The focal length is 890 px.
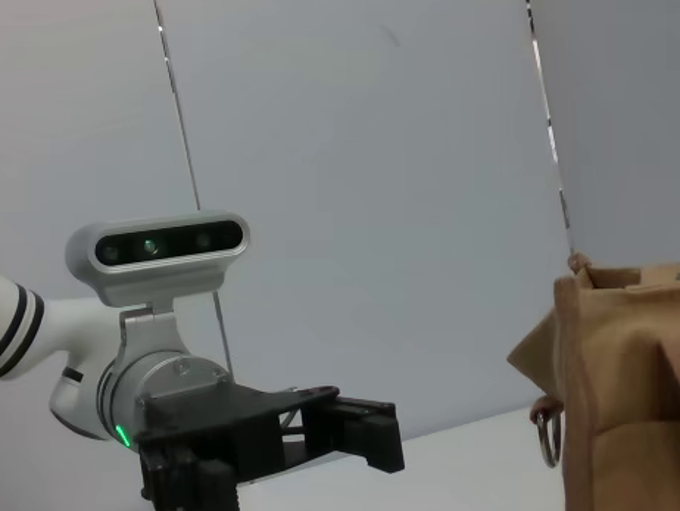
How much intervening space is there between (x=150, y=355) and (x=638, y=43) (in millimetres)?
558

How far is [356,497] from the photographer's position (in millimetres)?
820

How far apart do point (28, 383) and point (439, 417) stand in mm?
416

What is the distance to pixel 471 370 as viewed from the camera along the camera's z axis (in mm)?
966

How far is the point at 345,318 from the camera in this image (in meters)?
0.920

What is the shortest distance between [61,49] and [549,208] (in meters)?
0.535

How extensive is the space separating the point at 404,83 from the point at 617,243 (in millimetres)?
274

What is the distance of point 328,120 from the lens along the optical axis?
2.989ft

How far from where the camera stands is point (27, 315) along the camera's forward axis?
22.02 inches

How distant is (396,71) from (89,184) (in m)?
0.335

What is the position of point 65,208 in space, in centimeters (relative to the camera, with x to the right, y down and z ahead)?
(-25.6, -4.4, 83.6)

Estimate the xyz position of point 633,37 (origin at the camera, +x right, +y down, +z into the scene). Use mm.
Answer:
(273, -203, 831)

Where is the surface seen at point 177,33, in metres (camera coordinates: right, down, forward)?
(-0.157, -0.215, 0.862)

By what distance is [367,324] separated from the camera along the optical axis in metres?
0.928

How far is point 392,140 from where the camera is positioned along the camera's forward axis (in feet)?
3.062

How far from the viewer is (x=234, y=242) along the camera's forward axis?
500 millimetres

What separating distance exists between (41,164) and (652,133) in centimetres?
56.7

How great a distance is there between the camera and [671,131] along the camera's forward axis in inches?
31.76
